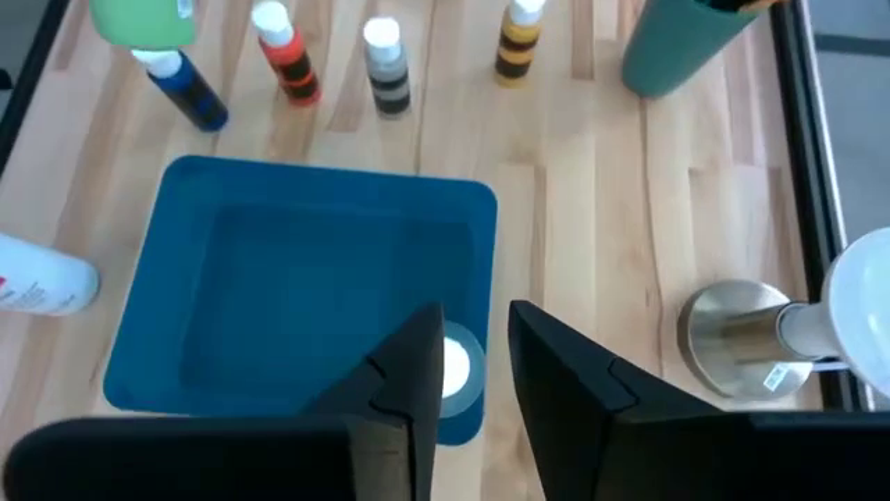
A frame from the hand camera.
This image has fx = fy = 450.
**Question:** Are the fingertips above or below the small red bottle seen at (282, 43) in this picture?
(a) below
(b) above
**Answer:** a

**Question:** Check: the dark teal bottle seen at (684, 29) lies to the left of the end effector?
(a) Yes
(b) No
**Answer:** b

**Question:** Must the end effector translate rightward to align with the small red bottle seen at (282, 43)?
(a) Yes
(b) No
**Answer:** b

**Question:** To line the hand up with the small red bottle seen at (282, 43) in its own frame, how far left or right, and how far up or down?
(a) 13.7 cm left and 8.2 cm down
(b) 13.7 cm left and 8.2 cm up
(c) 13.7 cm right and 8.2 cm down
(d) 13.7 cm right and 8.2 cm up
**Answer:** b

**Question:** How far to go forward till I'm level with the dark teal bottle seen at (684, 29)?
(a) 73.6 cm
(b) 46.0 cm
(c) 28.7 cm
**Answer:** c

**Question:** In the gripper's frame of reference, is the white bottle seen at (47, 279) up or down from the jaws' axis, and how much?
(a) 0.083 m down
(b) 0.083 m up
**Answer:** a

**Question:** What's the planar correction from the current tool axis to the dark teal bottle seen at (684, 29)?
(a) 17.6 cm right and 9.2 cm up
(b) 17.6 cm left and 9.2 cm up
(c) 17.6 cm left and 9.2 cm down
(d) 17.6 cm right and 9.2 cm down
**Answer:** a

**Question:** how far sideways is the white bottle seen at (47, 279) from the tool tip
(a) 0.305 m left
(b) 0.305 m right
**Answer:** a

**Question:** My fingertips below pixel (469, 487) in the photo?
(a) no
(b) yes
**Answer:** a

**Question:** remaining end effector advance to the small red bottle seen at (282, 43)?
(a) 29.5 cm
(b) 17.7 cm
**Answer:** a

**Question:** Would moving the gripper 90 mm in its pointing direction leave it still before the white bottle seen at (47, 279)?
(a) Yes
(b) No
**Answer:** a

